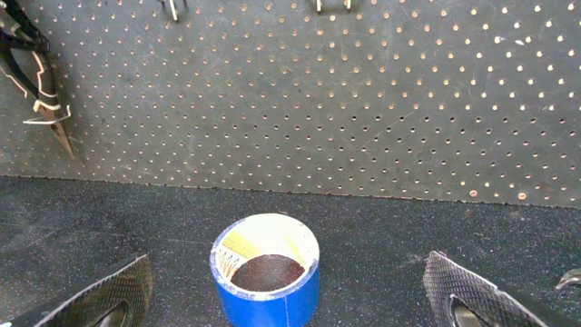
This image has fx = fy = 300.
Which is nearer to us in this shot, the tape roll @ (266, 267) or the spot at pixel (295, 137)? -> The tape roll @ (266, 267).
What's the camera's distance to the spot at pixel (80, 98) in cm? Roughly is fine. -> 39 centimetres.
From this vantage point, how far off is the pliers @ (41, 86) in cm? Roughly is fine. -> 35 centimetres.
